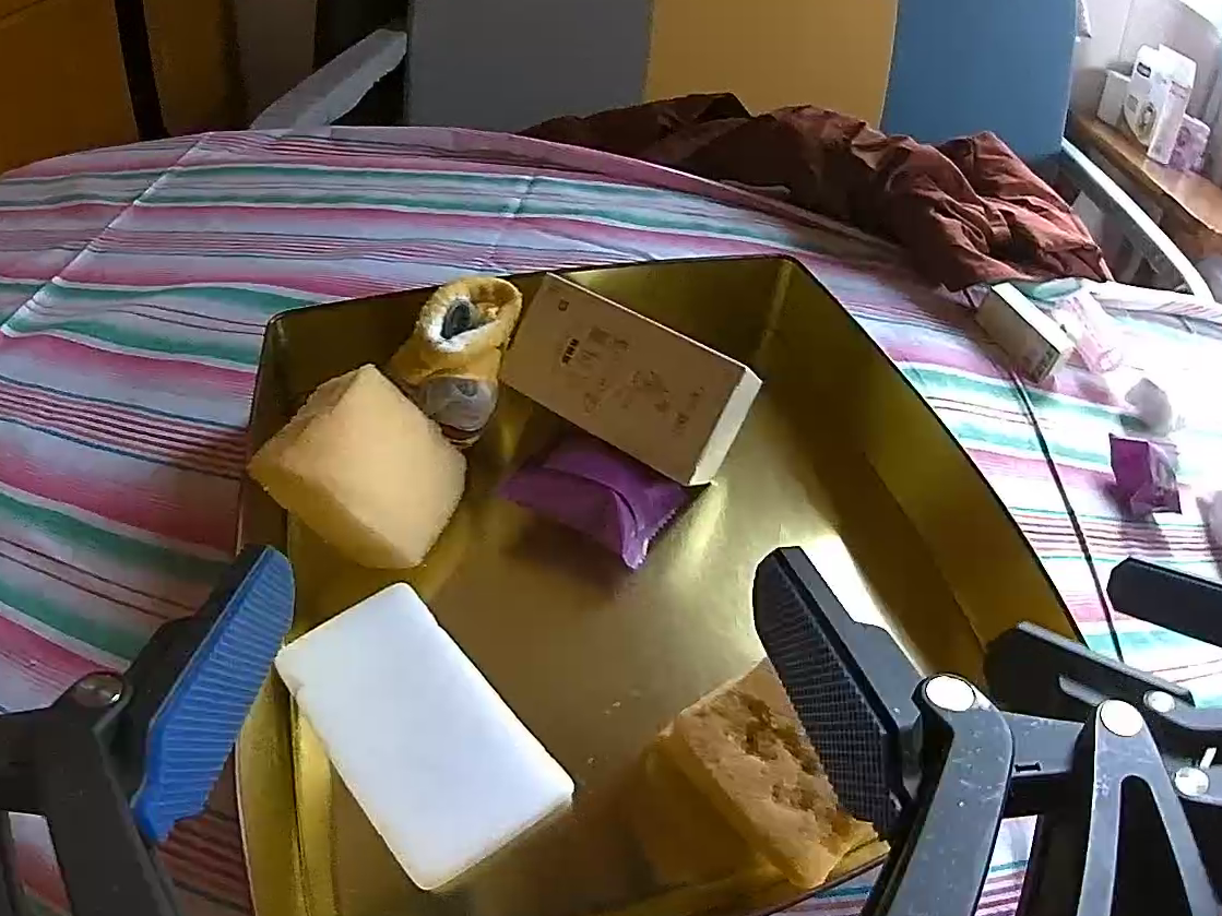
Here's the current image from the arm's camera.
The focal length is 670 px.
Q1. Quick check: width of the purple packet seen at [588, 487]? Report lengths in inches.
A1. 1.4 inches

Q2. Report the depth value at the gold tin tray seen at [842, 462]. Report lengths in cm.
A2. 29.9 centimeters

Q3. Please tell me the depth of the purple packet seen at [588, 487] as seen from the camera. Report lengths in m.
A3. 0.255 meters

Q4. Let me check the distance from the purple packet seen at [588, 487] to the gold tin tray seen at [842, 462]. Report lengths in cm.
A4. 13.8 centimeters

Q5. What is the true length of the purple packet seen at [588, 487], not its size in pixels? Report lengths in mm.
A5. 57 millimeters

